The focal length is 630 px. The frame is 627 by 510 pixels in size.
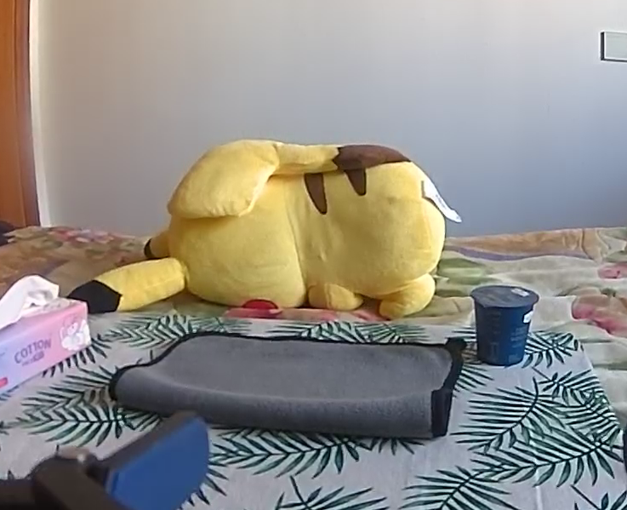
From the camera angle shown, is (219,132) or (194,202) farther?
(219,132)

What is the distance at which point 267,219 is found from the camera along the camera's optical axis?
0.83 m

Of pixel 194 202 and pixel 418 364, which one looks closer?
pixel 418 364

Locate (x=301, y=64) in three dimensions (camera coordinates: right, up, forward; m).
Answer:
(-0.046, 0.558, 1.798)

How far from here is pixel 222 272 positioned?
825mm

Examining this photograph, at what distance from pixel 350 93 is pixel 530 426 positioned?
4.748 feet

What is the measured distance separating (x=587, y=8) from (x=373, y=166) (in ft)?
3.78

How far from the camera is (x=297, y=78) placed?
181.2 centimetres

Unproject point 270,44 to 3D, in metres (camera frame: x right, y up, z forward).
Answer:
(-0.142, 0.621, 1.805)

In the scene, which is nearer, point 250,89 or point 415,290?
point 415,290

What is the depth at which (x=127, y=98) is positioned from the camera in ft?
6.42

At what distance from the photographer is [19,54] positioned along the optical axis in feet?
6.28

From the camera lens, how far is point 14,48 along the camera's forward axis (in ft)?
6.17

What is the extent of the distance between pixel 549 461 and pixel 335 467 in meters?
0.16

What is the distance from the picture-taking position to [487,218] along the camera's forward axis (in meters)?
1.78

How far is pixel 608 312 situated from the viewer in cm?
75.5

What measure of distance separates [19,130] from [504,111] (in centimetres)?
156.3

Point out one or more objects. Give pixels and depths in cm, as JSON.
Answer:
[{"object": "towel", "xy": [298, 383], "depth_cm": 55.2}]
